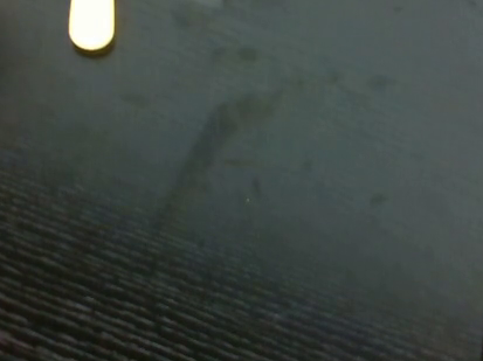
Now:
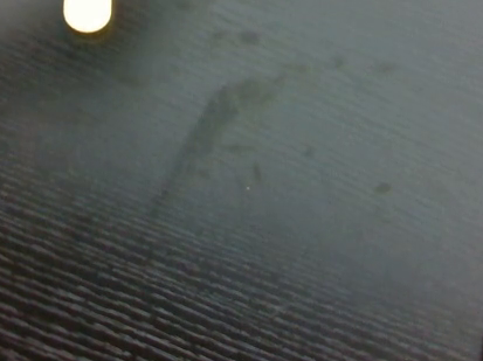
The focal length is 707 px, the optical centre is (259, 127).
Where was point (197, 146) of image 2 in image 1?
[198, 160]
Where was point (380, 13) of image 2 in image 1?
[374, 28]
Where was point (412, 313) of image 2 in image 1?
[406, 320]
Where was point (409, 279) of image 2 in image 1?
[404, 287]
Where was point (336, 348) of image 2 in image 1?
[333, 354]
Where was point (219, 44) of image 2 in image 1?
[218, 61]
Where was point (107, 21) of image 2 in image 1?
[110, 40]
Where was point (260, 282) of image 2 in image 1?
[260, 291]
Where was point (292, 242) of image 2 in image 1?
[291, 252]
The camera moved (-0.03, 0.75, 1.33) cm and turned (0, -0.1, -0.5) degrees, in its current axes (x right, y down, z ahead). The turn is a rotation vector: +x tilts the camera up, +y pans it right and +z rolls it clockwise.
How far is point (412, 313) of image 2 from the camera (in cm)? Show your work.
Match in image 1: (406, 320)
Lens distortion: small
With the camera's turn undone = (406, 320) rotated by (0, 0.1, 0.5) degrees = (406, 321)
Disparity in y = 321 - 313 = 8 px, too small to triangulate
Depth ~ 32.6 cm
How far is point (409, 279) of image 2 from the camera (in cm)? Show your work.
Match in image 1: (404, 287)
Lens distortion: small
With the camera's turn undone = (404, 287) rotated by (0, 0.1, 0.5) degrees = (404, 288)
Disparity in y = 288 - 279 = 9 px, too small to triangulate
Depth ~ 33.3 cm
